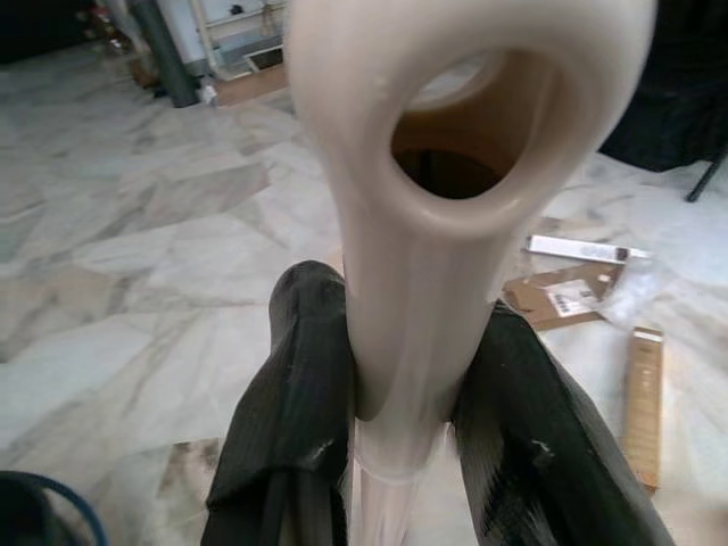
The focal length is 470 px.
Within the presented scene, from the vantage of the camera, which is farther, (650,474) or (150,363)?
(150,363)

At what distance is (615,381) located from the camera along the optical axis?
0.856 meters

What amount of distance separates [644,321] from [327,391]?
3.467ft

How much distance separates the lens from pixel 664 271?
1.039 m

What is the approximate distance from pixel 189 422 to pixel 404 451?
93.9 cm

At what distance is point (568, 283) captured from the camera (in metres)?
1.028

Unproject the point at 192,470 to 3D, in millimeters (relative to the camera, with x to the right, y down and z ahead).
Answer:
(-315, 366, 845)

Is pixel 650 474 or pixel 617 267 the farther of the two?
pixel 617 267

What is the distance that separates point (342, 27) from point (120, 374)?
1.149m

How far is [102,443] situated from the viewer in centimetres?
90.9

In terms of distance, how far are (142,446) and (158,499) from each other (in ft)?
0.385

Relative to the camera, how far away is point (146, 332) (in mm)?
1115

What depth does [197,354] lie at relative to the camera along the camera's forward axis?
41.00 inches

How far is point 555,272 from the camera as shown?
1064 mm

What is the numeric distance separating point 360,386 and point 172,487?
909 mm

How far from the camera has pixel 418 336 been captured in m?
0.063

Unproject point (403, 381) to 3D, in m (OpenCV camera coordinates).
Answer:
(0.006, 0.017, 0.070)

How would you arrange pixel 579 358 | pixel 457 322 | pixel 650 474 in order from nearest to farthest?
pixel 457 322 < pixel 650 474 < pixel 579 358

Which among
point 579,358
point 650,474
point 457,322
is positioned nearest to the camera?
point 457,322

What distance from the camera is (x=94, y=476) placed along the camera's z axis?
2.834 ft

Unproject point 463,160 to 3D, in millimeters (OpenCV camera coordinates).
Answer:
(14, -15, 64)

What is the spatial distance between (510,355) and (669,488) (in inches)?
33.59

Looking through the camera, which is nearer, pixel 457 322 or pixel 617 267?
pixel 457 322
